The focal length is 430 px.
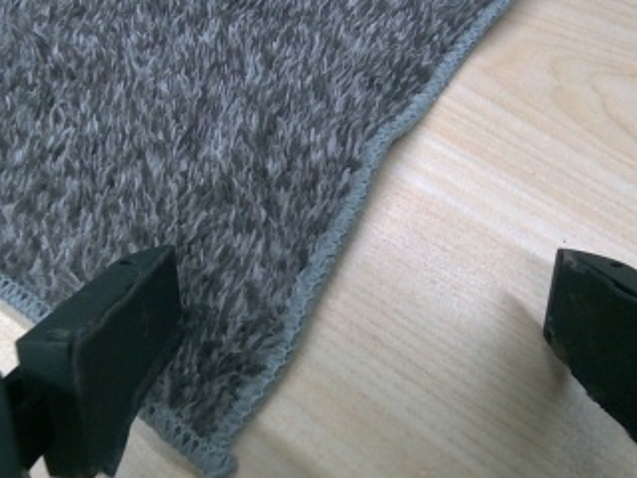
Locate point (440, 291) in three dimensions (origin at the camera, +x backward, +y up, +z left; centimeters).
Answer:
(-10.5, -1.3, -3.0)

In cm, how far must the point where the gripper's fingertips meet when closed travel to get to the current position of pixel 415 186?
2.7

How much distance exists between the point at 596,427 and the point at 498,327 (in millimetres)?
28

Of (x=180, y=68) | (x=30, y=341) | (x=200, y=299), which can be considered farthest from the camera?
(x=180, y=68)

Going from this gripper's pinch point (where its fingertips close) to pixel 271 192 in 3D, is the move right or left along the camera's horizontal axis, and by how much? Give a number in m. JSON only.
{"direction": "left", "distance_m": 0.021}

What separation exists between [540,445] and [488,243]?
0.05 meters

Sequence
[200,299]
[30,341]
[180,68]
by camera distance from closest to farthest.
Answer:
[30,341]
[200,299]
[180,68]

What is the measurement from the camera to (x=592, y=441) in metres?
0.09

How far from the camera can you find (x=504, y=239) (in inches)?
4.37

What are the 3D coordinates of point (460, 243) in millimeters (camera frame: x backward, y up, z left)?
(-111, -1, -37)

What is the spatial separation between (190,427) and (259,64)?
0.09m

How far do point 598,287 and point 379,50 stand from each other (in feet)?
0.28

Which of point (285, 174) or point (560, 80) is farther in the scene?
point (560, 80)

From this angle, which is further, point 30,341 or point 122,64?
point 122,64

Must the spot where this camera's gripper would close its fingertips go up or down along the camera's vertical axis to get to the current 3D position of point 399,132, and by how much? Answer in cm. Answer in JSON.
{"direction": "up", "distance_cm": 3.5}

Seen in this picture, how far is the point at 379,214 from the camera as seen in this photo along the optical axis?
0.374 feet

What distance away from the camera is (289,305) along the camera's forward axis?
10.2cm

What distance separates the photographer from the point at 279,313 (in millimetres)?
101

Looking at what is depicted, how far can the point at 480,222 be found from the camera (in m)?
0.11

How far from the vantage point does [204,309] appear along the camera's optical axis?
89mm

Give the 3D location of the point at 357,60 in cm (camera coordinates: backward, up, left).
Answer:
(-12.0, 5.0, -1.1)

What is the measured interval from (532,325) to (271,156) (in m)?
0.07

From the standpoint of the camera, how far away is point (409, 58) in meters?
0.12

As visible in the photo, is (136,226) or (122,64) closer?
(136,226)

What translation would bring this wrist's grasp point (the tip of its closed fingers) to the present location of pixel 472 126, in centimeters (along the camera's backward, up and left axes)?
(-1.5, 4.0, -3.5)

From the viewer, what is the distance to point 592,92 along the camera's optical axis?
132mm
